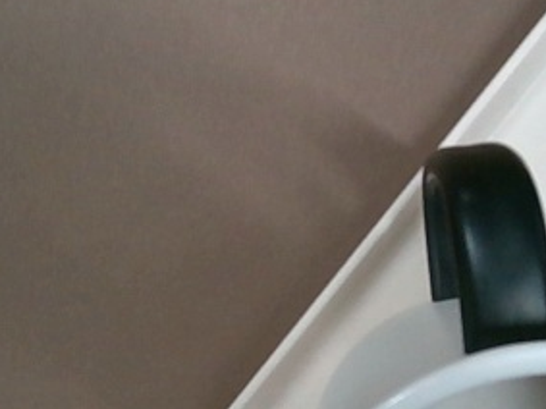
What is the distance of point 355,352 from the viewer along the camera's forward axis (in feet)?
0.66

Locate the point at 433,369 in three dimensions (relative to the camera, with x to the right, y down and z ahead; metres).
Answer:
(0.024, 0.024, 0.107)

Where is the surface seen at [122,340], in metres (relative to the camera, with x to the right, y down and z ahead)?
(-0.044, 0.041, 0.224)

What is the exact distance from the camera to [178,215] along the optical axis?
0.722 ft

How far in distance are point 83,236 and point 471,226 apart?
14.0cm

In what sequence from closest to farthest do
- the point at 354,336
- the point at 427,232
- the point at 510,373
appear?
the point at 510,373
the point at 427,232
the point at 354,336

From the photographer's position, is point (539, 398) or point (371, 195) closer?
point (539, 398)

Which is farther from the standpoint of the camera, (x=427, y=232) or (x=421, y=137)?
(x=421, y=137)

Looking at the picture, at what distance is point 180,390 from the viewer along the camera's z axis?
22.2cm

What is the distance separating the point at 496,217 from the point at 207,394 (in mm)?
131

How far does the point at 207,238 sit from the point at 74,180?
43mm

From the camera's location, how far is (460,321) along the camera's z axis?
0.401ft

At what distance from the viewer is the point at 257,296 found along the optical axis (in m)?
0.22

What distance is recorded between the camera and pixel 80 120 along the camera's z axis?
0.22m

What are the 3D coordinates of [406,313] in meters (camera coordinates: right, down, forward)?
(0.035, 0.029, 0.192)

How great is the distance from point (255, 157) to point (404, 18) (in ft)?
0.18

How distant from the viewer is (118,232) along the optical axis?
22.3 centimetres

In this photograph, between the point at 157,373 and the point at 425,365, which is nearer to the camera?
the point at 425,365

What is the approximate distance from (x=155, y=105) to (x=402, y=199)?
0.08 meters

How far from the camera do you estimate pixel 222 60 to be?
0.709 ft

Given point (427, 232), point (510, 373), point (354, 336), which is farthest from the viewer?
point (354, 336)

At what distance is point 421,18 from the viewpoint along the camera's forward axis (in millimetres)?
206

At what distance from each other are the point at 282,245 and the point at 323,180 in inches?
0.87
